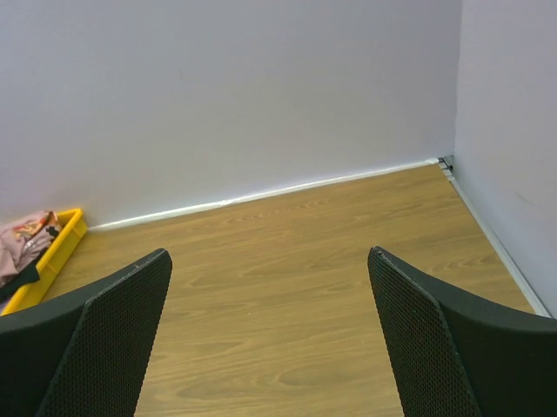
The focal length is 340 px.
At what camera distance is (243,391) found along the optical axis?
19.18 inches

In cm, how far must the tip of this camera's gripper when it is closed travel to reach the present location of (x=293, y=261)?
51.4

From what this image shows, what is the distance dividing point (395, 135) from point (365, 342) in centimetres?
46.2

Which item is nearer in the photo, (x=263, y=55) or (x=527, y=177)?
(x=527, y=177)

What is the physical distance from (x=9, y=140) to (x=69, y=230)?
24.6 centimetres

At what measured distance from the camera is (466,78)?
2.097 feet

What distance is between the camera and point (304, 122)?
0.742 metres

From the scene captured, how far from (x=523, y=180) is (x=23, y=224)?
1.053 metres

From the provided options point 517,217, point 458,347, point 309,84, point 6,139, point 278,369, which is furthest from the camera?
point 6,139

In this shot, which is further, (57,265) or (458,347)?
(57,265)

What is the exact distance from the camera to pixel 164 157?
806 millimetres

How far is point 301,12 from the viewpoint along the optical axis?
60.7 centimetres

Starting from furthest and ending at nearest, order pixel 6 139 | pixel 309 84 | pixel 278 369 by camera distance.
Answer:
pixel 6 139 → pixel 309 84 → pixel 278 369

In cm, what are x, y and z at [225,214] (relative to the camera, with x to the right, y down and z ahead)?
(-13.3, 0.9, 82.8)

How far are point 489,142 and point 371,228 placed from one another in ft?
0.843

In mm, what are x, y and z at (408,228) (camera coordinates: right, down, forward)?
(240, 35, 642)

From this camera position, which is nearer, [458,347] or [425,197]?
[458,347]

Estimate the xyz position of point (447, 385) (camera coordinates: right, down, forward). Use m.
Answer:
(0.039, 0.041, 0.080)

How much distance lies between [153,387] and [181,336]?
87 millimetres

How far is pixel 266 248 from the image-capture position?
2.296ft

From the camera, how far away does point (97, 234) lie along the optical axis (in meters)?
0.907

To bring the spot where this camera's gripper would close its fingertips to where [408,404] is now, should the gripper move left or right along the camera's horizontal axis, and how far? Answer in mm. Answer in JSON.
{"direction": "right", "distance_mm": 46}

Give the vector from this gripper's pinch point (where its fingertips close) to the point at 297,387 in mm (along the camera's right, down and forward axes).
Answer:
(29, 228, 323)

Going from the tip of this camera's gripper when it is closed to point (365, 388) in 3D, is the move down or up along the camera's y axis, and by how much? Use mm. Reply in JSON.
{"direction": "down", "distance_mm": 217}

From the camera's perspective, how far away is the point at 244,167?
81.8 centimetres

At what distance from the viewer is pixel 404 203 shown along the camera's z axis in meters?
0.698

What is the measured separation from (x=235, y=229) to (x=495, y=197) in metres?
0.521
